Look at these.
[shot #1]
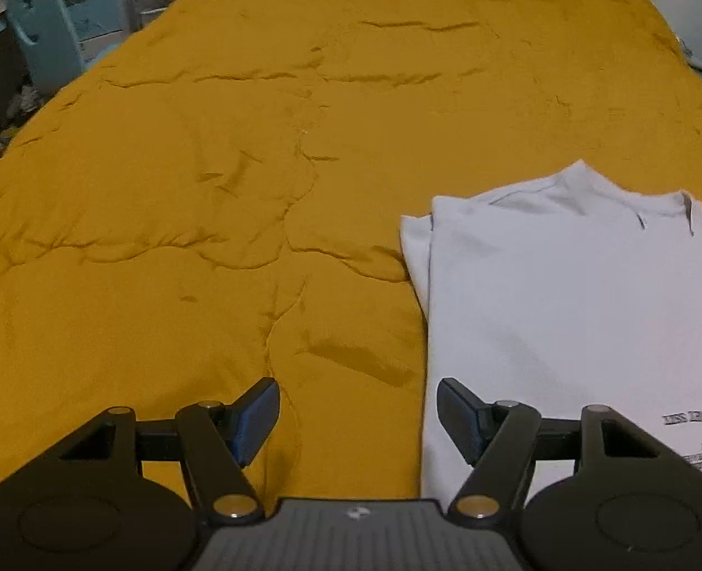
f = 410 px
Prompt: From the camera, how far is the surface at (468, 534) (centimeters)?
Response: 5.4

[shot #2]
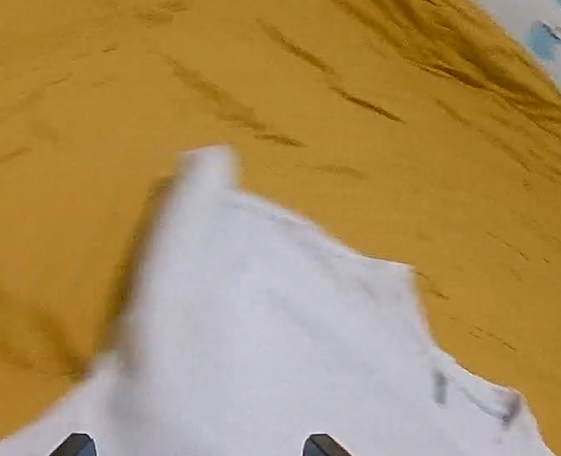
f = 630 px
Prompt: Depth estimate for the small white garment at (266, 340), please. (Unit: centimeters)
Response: 31.8

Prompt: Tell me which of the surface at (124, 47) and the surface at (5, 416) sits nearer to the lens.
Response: surface at (5, 416)

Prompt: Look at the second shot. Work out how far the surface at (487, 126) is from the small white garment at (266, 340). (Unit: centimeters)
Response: 119.1

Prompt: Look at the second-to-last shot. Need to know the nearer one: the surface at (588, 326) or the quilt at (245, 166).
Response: surface at (588, 326)

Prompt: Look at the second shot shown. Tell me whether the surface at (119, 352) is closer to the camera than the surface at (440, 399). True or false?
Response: True

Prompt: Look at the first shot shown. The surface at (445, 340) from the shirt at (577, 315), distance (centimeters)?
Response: 9.9

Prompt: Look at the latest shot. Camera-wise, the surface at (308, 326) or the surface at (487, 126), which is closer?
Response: surface at (308, 326)

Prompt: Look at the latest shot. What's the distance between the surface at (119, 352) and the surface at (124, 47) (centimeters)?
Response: 30.1

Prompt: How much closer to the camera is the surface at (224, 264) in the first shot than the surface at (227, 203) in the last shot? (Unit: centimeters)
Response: 7.7

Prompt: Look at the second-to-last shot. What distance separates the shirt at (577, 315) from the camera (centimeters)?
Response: 25.2

